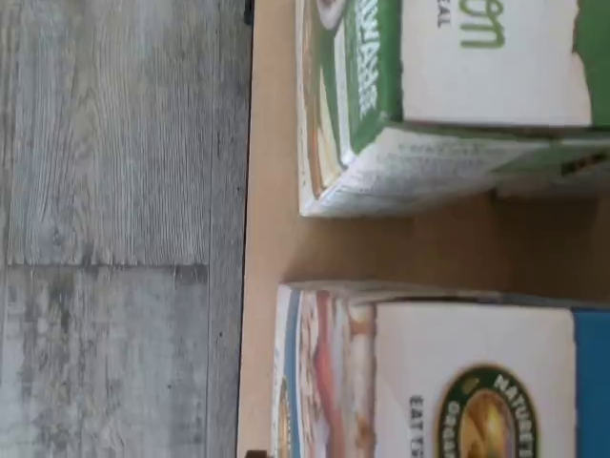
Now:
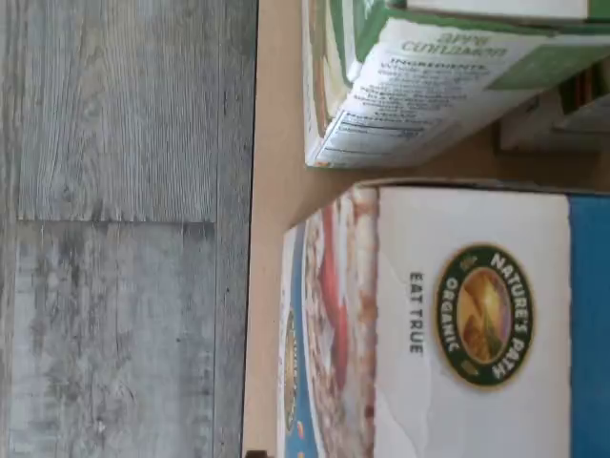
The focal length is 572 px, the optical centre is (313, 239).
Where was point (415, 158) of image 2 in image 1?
[410, 211]
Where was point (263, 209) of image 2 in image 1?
[257, 259]
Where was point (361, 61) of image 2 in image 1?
[356, 153]
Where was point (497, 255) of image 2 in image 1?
[500, 376]
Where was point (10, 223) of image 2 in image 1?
[0, 268]
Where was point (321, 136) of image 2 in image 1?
[316, 197]
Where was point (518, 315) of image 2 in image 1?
[522, 439]
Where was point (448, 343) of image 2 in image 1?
out of view
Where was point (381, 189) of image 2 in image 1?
[378, 306]
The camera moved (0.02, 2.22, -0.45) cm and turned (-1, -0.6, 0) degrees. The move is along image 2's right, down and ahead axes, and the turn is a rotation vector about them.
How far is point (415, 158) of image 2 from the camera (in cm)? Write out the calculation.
Same point in image 1: (410, 211)
Lens distortion: small
Without the rotation = (410, 211) rotated by (1, 0.6, 0) degrees = (416, 201)
Parallax in y = 201 − 158 = 43 px
Pixels from centre = 201 − 239 = -38 px
Depth = (focal length × move down − pixels from centre × move ahead) ÷ parallax = (572 × 2.22 − (-38) × (-0.45)) ÷ 43 = (1269.84 − 17.1) ÷ 43 = 1252.74 ÷ 43 = 29.1 cm
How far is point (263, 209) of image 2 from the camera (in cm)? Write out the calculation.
Same point in image 1: (257, 259)
Lens distortion: small
Without the rotation = (257, 259) rotated by (1, 0.6, 0) degrees = (263, 249)
Parallax in y = 249 − 209 = 40 px
Pixels from centre = 249 − 239 = 10 px
Depth = (focal length × move down − pixels from centre × move ahead) ÷ parallax = (572 × 2.22 − 10 × (-0.45)) ÷ 40 = (1269.84 − (-4.5)) ÷ 40 = 1274.34 ÷ 40 = 31.9 cm
